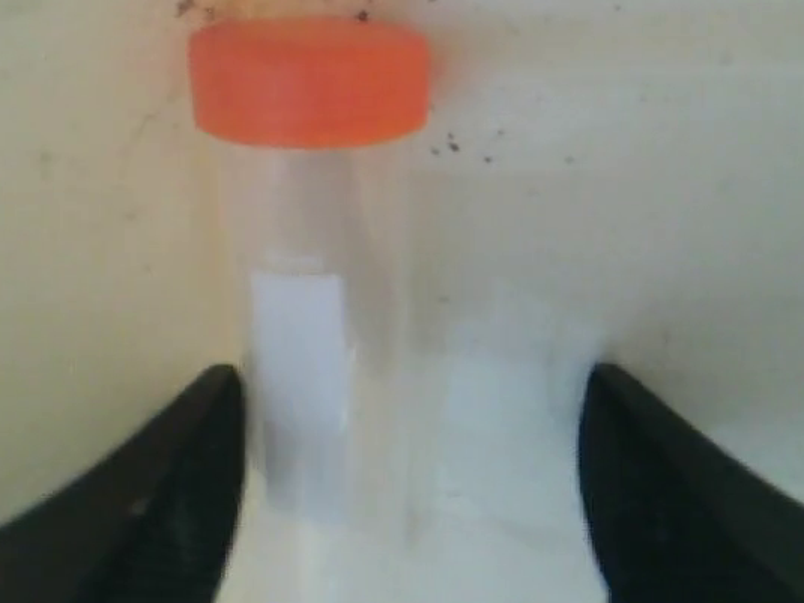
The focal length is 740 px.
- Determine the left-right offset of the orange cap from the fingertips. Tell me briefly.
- Roughly 1.2 centimetres left for the orange cap.
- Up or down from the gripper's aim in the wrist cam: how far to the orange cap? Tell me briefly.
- 5.7 centimetres up relative to the gripper axis.
